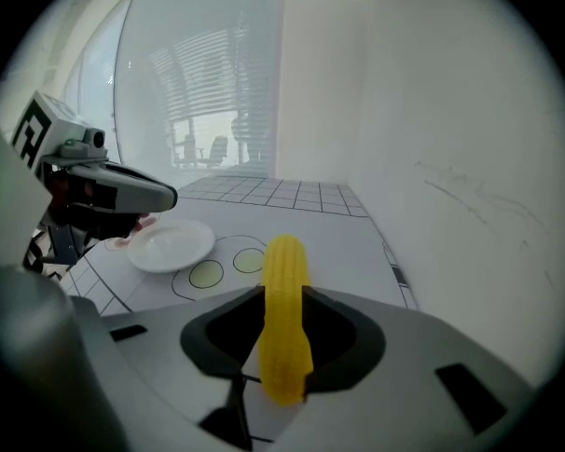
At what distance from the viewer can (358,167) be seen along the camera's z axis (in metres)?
0.38

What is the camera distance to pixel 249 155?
0.50 metres

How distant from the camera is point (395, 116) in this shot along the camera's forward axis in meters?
0.18

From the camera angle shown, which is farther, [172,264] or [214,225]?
[214,225]

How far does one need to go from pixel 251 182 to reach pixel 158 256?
0.37m

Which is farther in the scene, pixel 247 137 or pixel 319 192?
pixel 247 137

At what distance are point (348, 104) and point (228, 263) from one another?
1.766ft

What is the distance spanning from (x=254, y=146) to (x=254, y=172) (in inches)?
4.00

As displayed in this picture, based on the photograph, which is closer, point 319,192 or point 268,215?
point 268,215

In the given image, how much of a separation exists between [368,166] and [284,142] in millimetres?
281

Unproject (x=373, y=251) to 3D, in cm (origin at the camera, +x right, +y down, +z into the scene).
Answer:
(15.0, 4.3, 20.8)

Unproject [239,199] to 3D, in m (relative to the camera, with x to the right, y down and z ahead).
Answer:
(-0.114, -0.068, 0.355)

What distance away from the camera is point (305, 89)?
330 millimetres

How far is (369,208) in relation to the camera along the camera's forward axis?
1.011ft

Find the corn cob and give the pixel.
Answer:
(286, 262)

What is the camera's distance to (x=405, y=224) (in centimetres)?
18.2

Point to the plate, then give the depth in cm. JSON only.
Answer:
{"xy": [171, 244], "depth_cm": 20.3}

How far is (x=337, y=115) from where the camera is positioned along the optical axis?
358mm

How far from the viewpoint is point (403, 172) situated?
0.19 meters
